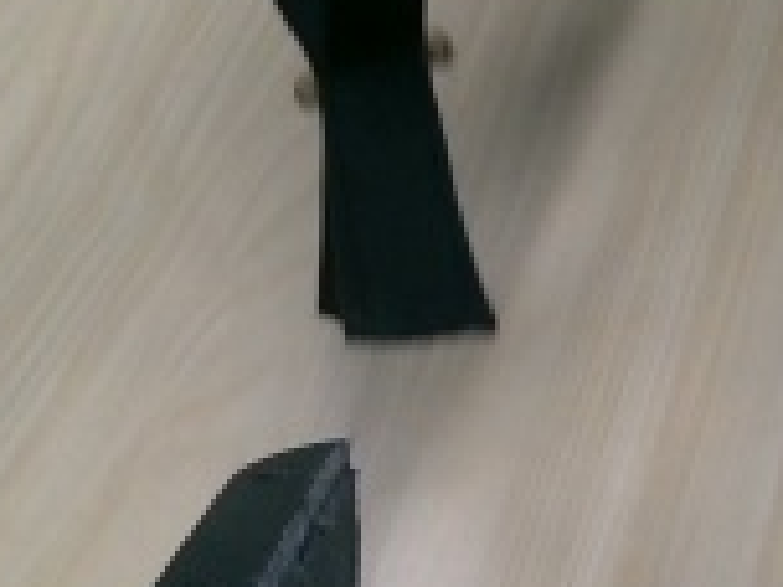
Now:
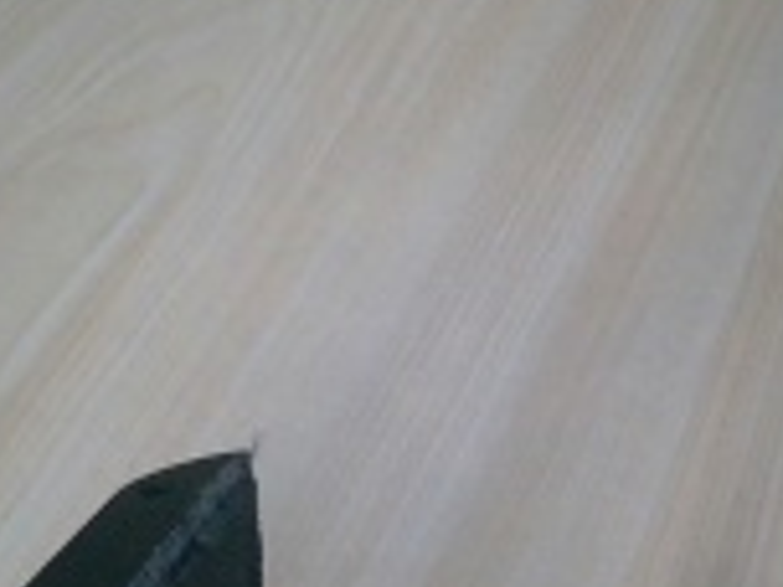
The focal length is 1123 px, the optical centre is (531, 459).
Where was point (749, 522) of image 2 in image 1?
out of view
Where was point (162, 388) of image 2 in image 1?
out of view
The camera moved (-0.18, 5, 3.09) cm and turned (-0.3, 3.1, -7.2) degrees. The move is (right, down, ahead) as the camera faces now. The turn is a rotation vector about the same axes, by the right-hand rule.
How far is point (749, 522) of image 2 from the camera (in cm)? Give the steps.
Same point in image 1: out of view, so can't triangulate
Estimated depth ≈ 18.9 cm
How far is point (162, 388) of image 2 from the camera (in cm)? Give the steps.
Same point in image 1: out of view, so can't triangulate
Estimated depth ≈ 20.6 cm
